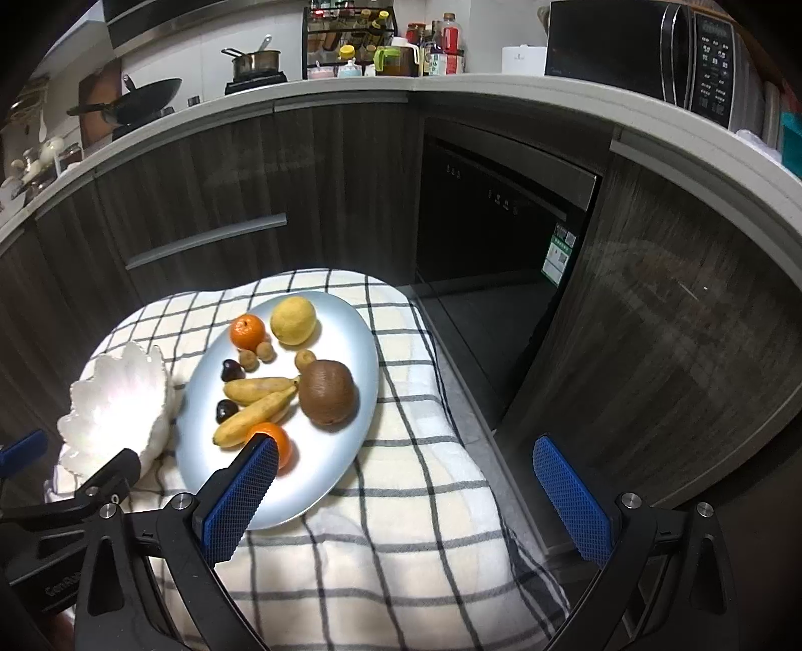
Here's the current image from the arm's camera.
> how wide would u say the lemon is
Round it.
around 0.06 m
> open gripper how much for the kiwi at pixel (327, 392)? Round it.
around 0.06 m
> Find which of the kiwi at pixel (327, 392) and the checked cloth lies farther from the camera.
the kiwi
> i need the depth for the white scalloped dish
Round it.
around 0.29 m
